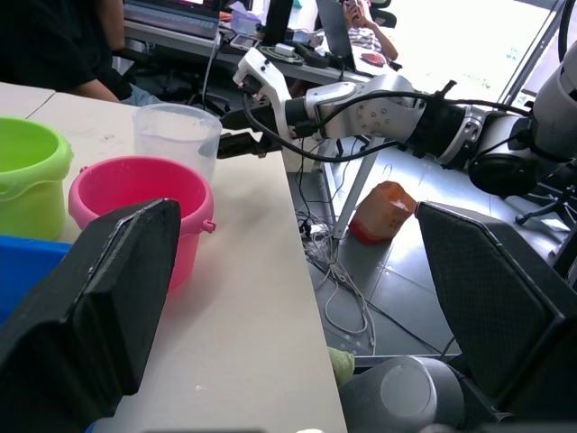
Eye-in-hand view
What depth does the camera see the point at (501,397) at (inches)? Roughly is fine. 3
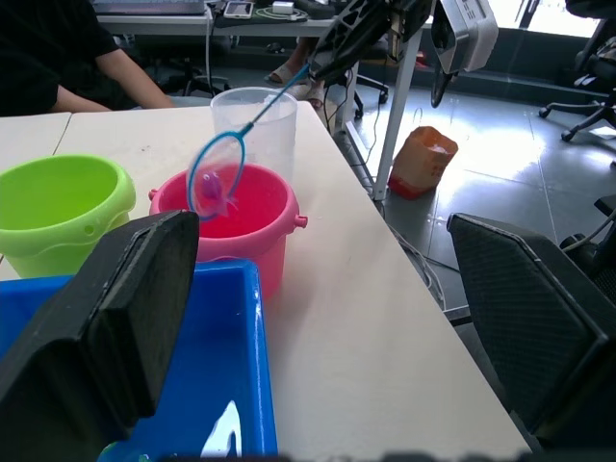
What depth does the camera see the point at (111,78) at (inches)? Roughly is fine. 43
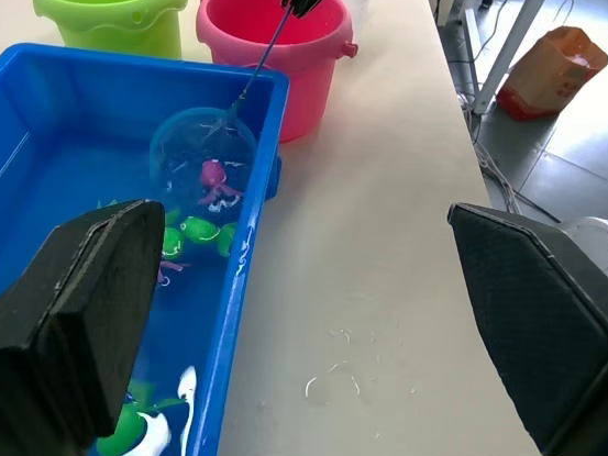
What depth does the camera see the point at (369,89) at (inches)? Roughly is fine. 15
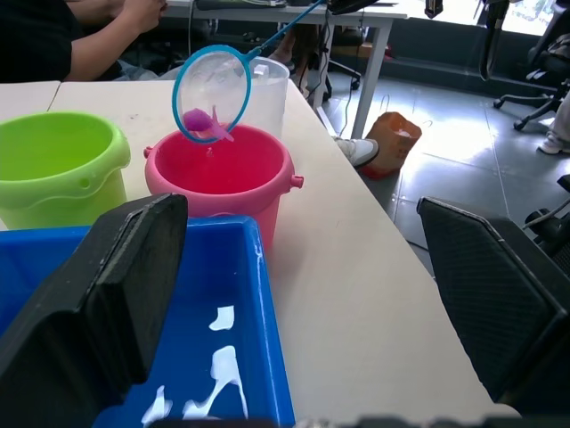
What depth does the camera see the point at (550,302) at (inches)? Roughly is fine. 2
